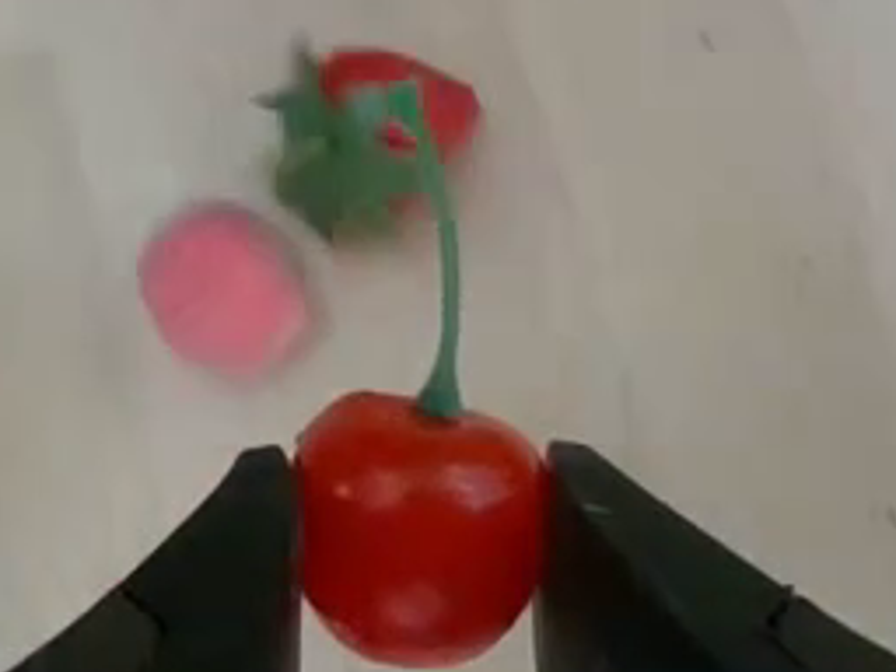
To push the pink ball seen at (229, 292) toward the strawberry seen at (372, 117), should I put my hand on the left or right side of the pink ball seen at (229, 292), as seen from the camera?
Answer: left
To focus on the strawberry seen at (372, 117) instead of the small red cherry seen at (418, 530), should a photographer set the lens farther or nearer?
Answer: farther
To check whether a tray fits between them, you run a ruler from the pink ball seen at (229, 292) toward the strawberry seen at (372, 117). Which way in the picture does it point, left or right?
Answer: right
